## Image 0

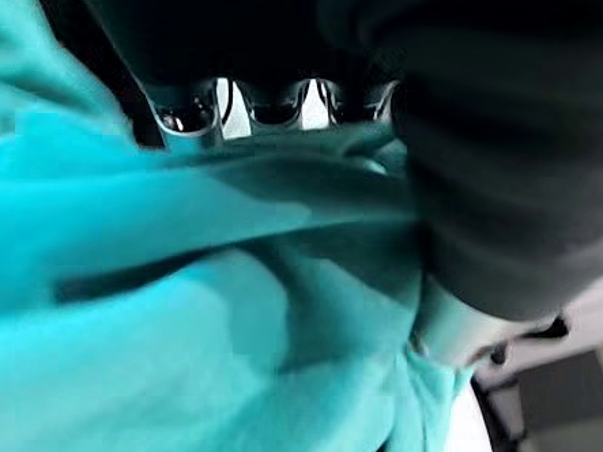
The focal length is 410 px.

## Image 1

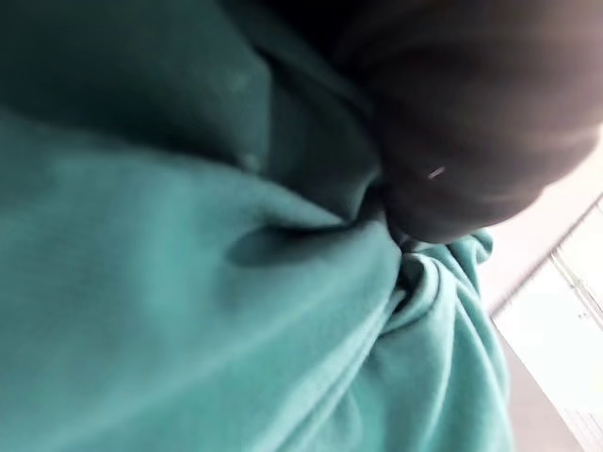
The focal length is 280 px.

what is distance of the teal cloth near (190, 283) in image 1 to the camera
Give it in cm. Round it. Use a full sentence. The range from the camera to the teal cloth near (190, 283) in image 1 is 6cm.
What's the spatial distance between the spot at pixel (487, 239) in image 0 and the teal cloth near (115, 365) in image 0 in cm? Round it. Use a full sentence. Taking depth into account, the spot at pixel (487, 239) in image 0 and the teal cloth near (115, 365) in image 0 are 8cm apart.
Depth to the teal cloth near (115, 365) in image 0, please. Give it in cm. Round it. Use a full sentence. The teal cloth near (115, 365) in image 0 lies at roughly 8cm from the camera.
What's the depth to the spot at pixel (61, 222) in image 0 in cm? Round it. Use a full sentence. The distance from the camera to the spot at pixel (61, 222) in image 0 is 9cm.
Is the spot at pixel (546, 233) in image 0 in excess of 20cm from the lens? Nope
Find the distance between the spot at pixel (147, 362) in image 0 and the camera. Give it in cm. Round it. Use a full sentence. The depth of the spot at pixel (147, 362) in image 0 is 8cm.
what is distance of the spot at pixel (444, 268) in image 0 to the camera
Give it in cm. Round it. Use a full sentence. Looking through the camera, the spot at pixel (444, 268) in image 0 is about 9cm away.
